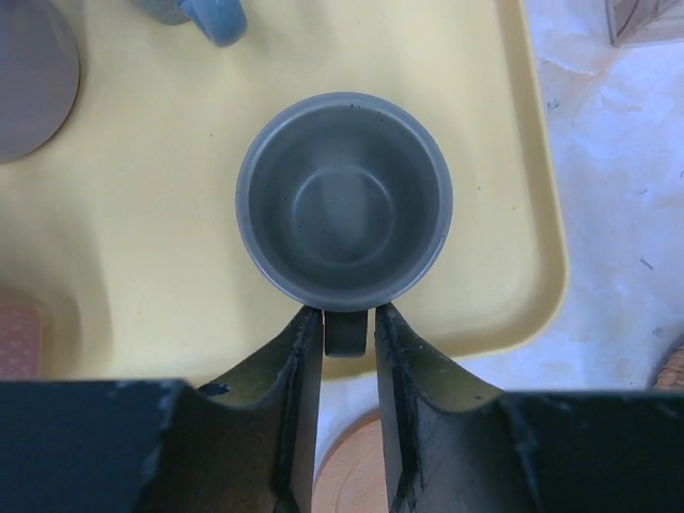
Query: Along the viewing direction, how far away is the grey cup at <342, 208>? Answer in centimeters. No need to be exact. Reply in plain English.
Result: Its depth is about 15 cm.
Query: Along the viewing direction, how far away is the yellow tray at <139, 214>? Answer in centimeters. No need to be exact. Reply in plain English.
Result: Around 18 cm.
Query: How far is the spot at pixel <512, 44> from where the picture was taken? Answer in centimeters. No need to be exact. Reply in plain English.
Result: Depth: 18 cm.
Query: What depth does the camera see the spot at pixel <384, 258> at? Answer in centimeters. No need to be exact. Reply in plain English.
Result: Roughly 14 cm.
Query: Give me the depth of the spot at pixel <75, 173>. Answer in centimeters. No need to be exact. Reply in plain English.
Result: Somewhere near 18 cm.
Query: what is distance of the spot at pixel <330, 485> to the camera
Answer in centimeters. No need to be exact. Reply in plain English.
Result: It's about 18 cm away.
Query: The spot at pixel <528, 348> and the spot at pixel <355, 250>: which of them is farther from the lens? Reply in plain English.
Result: The spot at pixel <528, 348> is deeper.
